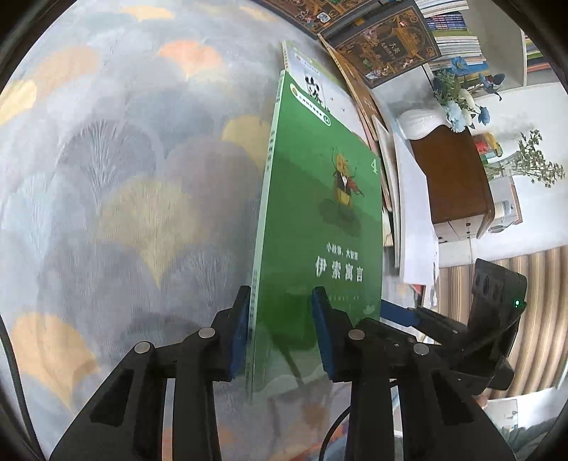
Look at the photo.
Q1. is the surface at 414,266 behind the green book at 320,219 depth-wise
Yes or no?
A1. yes

Q2. How far would I have to move to get from the green book at 320,219 to the surface at 414,266 in a straight line?
A2. I get 22.6 cm.

Q3. how far the surface at 262,407 from the surface at 298,280
A3. approx 10.0 cm

Q4. What's the distance from my viewpoint to the surface at 262,407?
A4. The surface at 262,407 sits about 12.0 cm away.

Q5. So how far is the surface at 416,161 from the surface at 125,111?
A5. Around 77.1 cm, point to point.

Q6. which is deeper the surface at 366,99 or the surface at 298,280
A6. The surface at 366,99, by depth.

